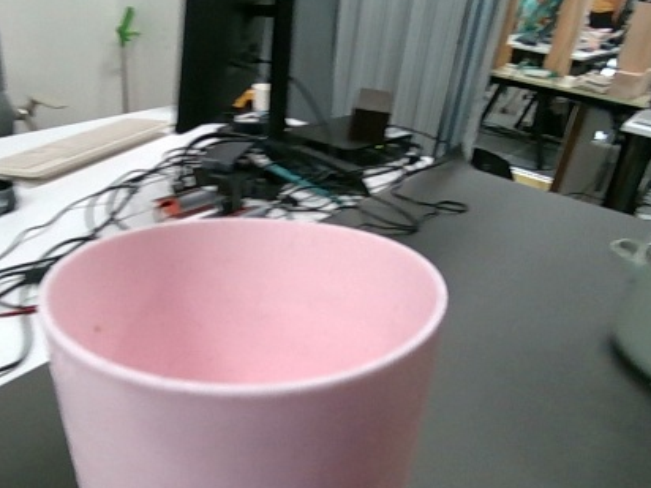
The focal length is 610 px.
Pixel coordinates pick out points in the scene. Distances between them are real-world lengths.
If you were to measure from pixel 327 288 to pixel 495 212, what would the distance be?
1.106 m

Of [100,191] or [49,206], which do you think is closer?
[49,206]

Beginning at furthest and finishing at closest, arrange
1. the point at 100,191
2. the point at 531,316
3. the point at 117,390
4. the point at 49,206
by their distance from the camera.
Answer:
1. the point at 100,191
2. the point at 49,206
3. the point at 531,316
4. the point at 117,390

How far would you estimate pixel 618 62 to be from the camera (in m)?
2.551

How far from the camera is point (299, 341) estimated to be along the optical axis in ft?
0.445

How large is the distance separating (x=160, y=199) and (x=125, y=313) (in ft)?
3.057

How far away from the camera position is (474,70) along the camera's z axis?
137.7cm

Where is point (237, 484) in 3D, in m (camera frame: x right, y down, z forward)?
(-0.012, 0.033, 0.081)

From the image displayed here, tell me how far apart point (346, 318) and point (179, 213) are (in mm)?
888

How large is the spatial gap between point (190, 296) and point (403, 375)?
60 millimetres

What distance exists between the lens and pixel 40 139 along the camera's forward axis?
49.08 inches

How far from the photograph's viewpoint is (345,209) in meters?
1.091

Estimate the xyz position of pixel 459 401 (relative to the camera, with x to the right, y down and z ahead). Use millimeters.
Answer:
(142, 169, 647)

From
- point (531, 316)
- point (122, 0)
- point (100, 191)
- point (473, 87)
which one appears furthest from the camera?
point (122, 0)

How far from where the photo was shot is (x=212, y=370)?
0.450 feet

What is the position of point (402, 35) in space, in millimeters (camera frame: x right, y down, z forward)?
(302, -827, 2543)

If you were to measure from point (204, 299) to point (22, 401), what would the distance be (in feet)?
1.699

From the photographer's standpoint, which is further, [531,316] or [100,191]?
[100,191]

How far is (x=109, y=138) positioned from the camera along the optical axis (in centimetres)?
125.6

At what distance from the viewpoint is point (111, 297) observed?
0.115 meters

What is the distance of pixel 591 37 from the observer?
2.792 meters

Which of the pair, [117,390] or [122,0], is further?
[122,0]

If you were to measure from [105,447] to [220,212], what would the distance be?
0.912 meters
